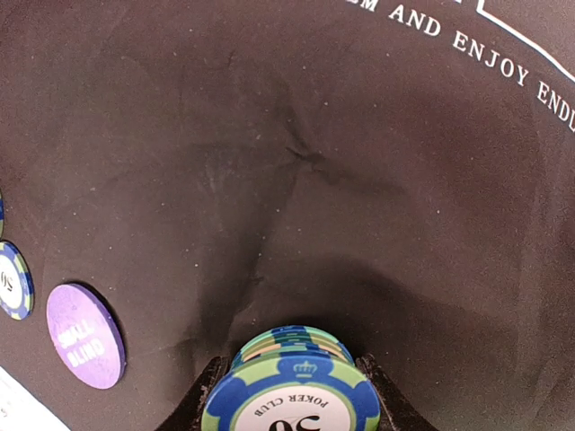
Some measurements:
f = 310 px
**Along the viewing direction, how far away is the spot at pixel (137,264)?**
approx. 9.5 cm

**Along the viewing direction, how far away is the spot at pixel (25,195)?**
approx. 9.8 cm

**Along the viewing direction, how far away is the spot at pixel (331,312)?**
approx. 8.9 cm

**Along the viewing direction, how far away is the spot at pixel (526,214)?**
approx. 8.0 cm

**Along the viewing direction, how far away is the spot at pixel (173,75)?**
approx. 8.7 cm

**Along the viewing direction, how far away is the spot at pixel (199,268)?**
approx. 9.2 cm

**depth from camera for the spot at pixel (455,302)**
approx. 8.5 cm

